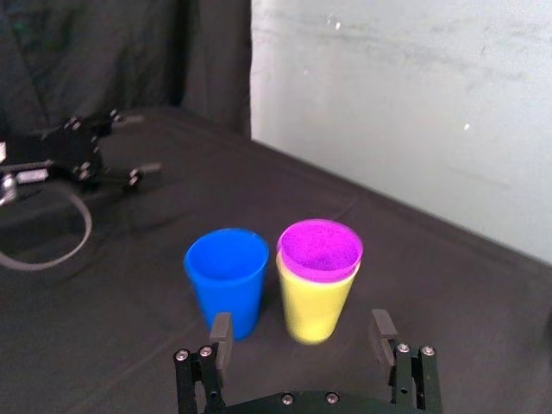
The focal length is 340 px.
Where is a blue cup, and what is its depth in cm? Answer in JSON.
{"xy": [225, 262], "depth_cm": 30.8}
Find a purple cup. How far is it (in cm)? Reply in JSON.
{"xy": [319, 249], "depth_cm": 29.6}
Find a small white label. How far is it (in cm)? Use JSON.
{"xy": [31, 176], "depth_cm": 30.7}
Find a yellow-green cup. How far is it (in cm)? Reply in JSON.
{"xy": [313, 304], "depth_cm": 25.9}
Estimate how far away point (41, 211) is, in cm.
44.6
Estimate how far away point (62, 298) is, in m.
0.331
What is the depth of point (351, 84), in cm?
76.6
